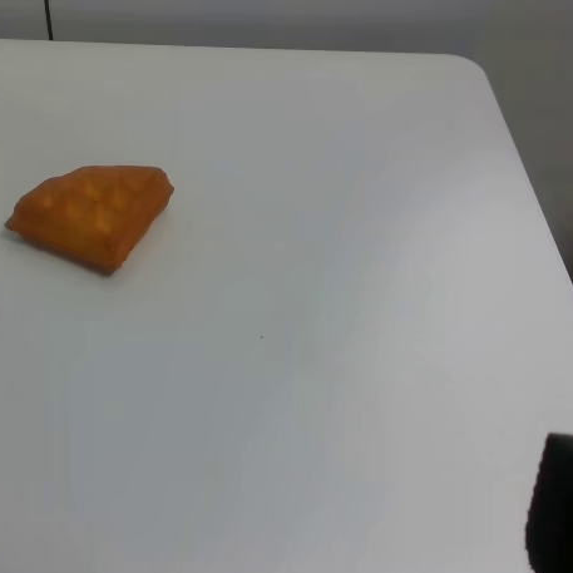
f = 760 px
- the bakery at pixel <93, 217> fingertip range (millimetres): 389
